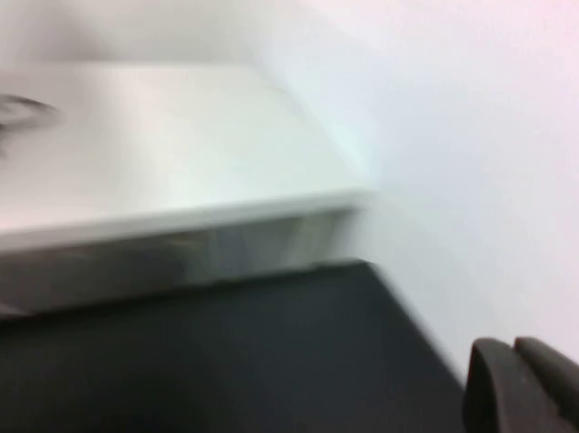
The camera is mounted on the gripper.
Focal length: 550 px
Input: Assess if the surface at (77, 330) is at a larger distance from the camera than the surface at (482, 54).
Output: yes
Input: Is the surface at (234, 399) at a shallower depth than the surface at (559, 389)?
Output: no
Input: Looking at this photo, what's the depth of the surface at (178, 386) in inches?
Output: 25 in
Input: Please report the distance between the lens and the surface at (171, 336). I need it in inches.
Output: 27 in
Input: In this picture, how far from the camera is the surface at (445, 381) in inches?
Output: 28 in
Input: how far away is the surface at (445, 381) from the surface at (77, 330)
I need it in inches.
Output: 18 in
